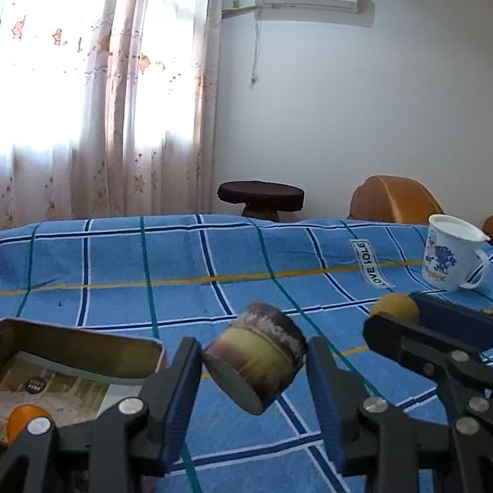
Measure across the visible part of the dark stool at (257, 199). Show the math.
Actual size ≈ 59.4 cm
Edge pixels: (216, 193), (302, 207)
Apparent size = sqrt((302 - 216)^2 + (207 - 193)^2) = 87 px
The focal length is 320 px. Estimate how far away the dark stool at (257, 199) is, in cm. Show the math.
Depth = focal length * actual size / apparent size = 320 * 59.4 / 87 = 218.5 cm
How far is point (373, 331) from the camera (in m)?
0.131
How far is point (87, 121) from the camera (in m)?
1.123
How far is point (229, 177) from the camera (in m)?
2.578
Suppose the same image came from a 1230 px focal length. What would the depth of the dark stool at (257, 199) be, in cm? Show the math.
Depth = focal length * actual size / apparent size = 1230 * 59.4 / 87 = 839.8 cm
